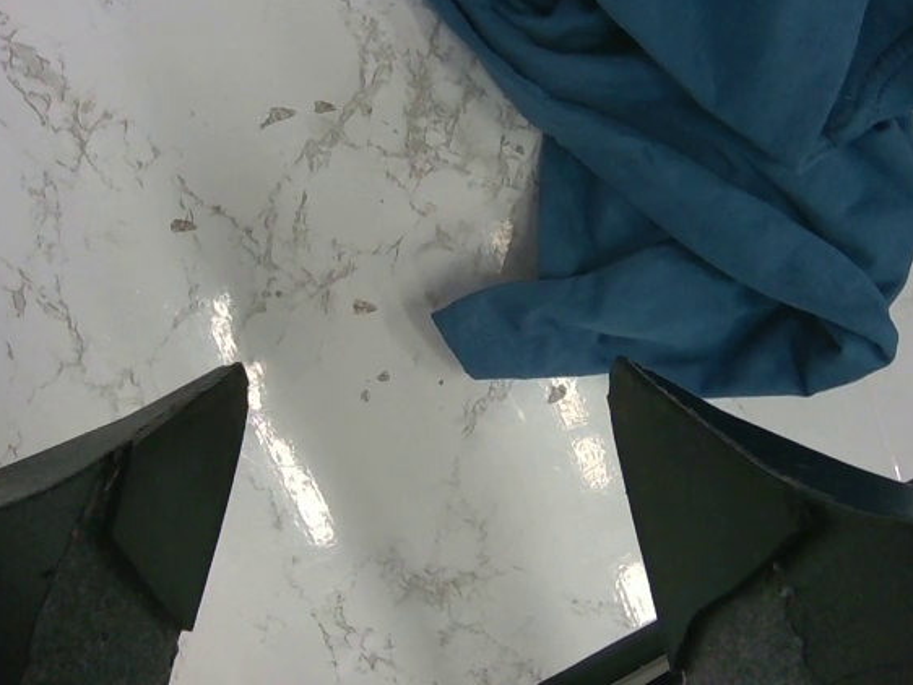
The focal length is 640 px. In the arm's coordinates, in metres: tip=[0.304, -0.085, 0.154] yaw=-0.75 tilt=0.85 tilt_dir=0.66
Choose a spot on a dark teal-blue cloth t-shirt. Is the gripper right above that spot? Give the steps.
Dark teal-blue cloth t-shirt: at (720, 67)
Spot straight below the gripper: (373, 323)
Gap right in the picture ≈ 0.110 m
Gap up in the picture ≈ 0.093 m
Picture right, in the arm's axes = (cos(yaw), sin(yaw)) = (cos(-0.75), sin(-0.75)) = (0.732, -0.682)
Picture up, in the arm's axes = (-sin(yaw), cos(yaw)) = (0.682, 0.732)
Move = gap right * picture right + gap up * picture up = 0.110 * (0.732, -0.682) + 0.093 * (0.682, 0.732) = (0.144, -0.007) m
Goal = tip + move = (0.304, -0.085) + (0.144, -0.007) = (0.448, -0.092) m
Length of the move = sqrt(0.144^2 + (-0.007)^2) = 0.144 m
Lined up (within 0.02 m)? 0.144 >= 0.02, so no
